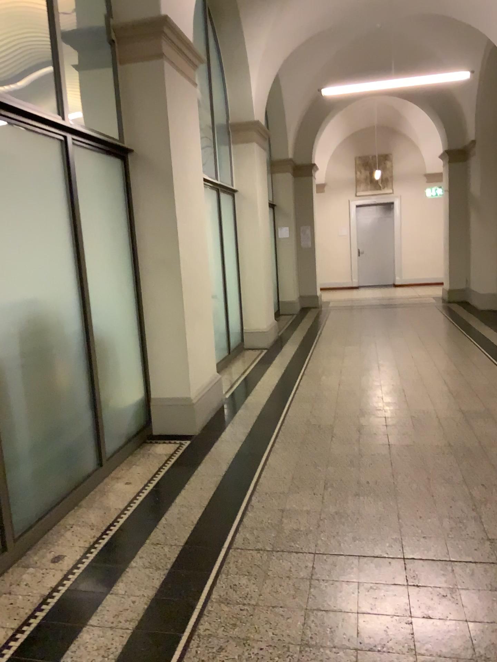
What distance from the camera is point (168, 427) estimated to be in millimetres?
4262

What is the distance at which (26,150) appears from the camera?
288 centimetres

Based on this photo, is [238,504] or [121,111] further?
[121,111]

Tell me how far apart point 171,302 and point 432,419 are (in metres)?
2.18

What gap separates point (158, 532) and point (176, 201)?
7.95 ft

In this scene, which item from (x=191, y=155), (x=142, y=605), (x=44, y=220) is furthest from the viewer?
(x=191, y=155)

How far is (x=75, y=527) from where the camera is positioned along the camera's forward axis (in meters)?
2.88

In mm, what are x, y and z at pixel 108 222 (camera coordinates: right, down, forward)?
(-974, -712, 3873)

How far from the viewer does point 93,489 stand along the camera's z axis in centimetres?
335

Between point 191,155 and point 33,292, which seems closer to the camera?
point 33,292

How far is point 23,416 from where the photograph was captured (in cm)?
277

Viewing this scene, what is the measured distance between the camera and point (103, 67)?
4.11 m

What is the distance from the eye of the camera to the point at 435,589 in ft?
7.27

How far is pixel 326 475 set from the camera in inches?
131

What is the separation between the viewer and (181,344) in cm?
423

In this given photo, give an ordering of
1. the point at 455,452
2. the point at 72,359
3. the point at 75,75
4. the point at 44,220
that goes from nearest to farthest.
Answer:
the point at 44,220 < the point at 72,359 < the point at 455,452 < the point at 75,75

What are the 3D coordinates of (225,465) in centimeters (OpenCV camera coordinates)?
(-14, 93, 360)

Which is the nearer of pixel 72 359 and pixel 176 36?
pixel 72 359

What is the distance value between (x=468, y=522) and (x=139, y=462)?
6.88ft

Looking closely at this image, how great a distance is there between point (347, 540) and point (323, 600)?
1.45 feet

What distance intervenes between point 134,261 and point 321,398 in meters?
2.02

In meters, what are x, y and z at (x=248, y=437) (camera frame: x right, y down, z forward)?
(0.01, 0.84, 4.09)

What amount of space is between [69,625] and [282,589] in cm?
85
